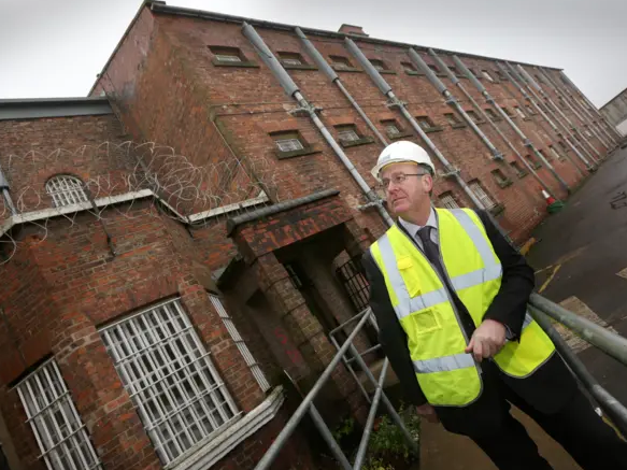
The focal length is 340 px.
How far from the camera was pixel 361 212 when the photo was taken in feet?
30.3

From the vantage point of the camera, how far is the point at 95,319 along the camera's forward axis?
4375mm

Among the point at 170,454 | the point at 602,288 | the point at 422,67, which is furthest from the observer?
the point at 422,67

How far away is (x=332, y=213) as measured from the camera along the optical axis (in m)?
6.82

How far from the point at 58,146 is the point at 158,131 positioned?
2.67m

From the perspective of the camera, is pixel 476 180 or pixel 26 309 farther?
pixel 476 180

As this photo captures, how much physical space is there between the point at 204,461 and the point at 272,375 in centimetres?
194

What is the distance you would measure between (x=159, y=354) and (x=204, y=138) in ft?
19.4

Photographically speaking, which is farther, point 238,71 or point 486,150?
point 486,150

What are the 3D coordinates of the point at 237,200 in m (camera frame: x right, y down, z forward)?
(-1.91, -0.86, 8.41)

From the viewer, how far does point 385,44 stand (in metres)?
16.0

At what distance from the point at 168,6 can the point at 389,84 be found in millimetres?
8763

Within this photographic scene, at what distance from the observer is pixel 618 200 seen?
38.5 feet

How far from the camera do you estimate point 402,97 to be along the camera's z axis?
46.4 feet

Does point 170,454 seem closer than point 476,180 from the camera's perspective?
Yes

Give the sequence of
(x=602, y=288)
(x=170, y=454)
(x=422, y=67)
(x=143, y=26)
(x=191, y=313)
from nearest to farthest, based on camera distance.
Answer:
(x=170, y=454) → (x=191, y=313) → (x=602, y=288) → (x=143, y=26) → (x=422, y=67)

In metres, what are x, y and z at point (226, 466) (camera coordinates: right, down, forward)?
(-1.09, 2.89, 4.23)

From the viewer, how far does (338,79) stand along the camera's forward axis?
37.5ft

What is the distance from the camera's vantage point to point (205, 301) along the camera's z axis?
5.23 m

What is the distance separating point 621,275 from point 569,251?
3.32 meters

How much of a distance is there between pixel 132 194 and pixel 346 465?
4.89 m

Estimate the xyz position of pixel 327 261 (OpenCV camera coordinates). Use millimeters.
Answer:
(316, 625, 7911)

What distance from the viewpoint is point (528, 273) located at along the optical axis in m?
1.89
